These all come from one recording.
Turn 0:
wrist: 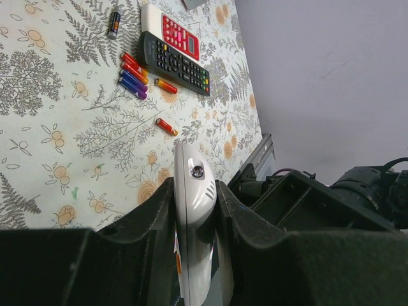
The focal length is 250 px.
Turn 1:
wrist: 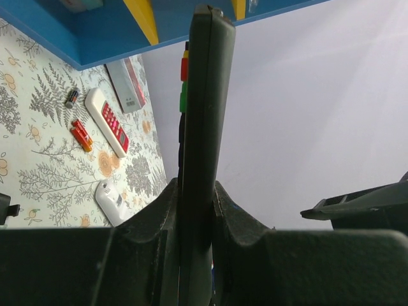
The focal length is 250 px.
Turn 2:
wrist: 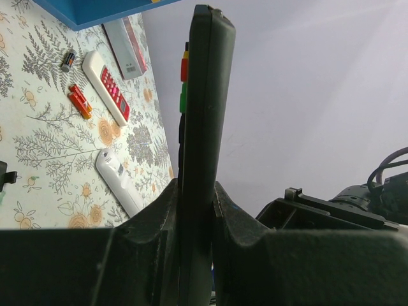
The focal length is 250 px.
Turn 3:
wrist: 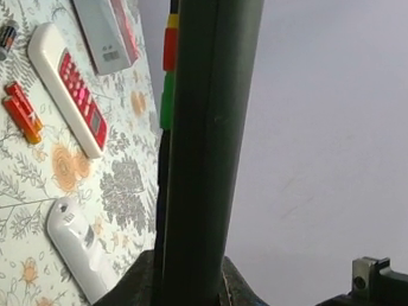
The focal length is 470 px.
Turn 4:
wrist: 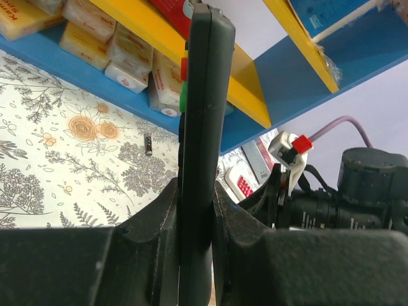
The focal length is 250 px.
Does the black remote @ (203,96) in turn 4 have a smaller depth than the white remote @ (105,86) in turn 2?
yep
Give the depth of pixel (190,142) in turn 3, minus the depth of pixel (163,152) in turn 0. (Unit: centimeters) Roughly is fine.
-30 cm
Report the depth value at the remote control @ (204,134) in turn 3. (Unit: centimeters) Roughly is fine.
8 cm
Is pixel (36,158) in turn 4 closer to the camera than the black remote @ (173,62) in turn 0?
yep
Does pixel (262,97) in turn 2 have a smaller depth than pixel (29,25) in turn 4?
nope
